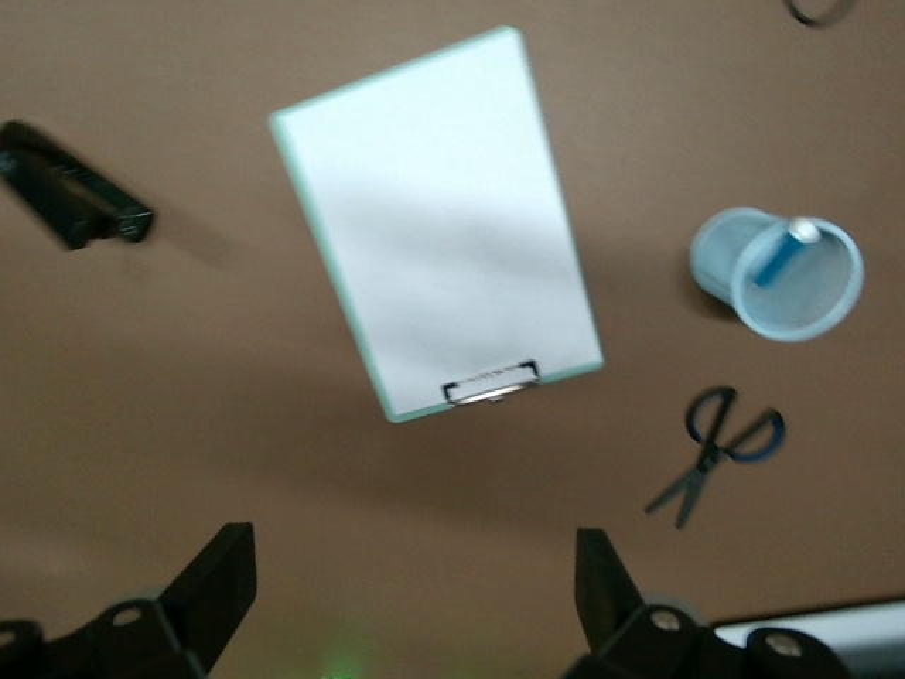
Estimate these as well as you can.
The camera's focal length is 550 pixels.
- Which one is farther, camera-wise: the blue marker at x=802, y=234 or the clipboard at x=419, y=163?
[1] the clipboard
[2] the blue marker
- 1
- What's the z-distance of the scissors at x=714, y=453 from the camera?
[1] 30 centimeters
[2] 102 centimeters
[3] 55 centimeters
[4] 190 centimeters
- 3
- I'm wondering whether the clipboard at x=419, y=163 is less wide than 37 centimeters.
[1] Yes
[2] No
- 1
